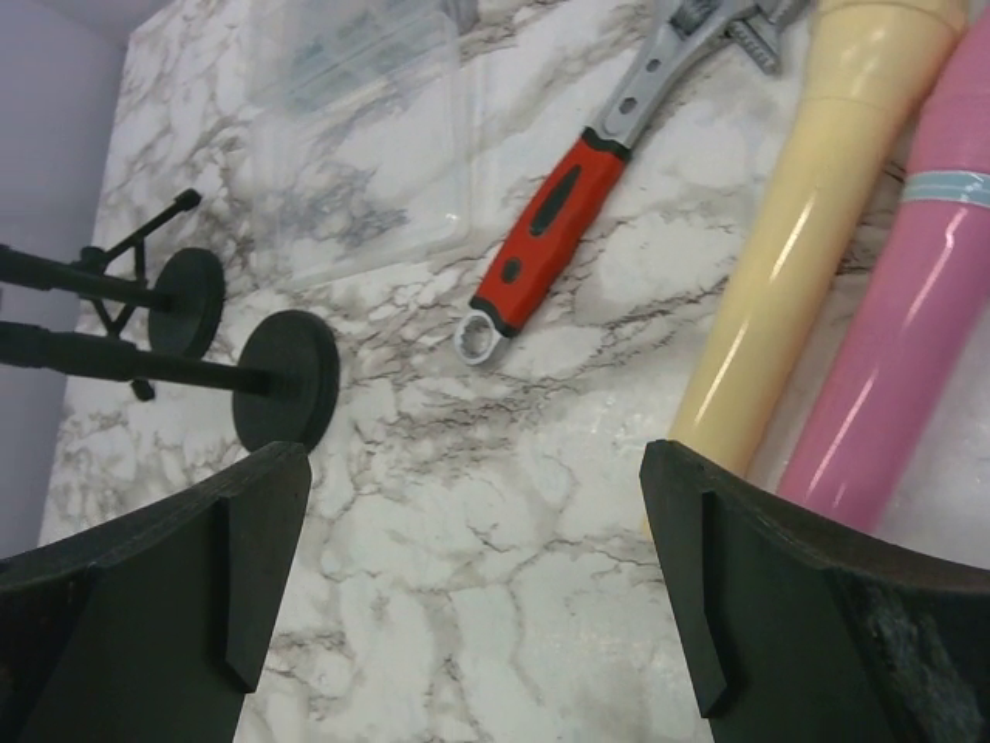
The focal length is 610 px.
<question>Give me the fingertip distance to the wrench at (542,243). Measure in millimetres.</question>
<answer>176 mm.</answer>
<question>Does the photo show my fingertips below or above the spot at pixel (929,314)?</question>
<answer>The fingertips appear below the spot at pixel (929,314) in the photo.</answer>
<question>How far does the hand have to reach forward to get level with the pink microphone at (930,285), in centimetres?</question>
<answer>Around 5.9 cm to go.</answer>
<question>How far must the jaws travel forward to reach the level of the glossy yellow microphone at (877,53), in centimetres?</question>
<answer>It's 12.8 cm.</answer>
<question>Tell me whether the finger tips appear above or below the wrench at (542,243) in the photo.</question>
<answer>In the photo, the finger tips are below the wrench at (542,243).</answer>
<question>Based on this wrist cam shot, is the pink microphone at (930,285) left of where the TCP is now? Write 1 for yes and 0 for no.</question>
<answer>0</answer>
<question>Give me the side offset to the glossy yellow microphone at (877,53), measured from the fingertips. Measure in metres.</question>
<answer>0.133 m to the right to line up with the glossy yellow microphone at (877,53).</answer>
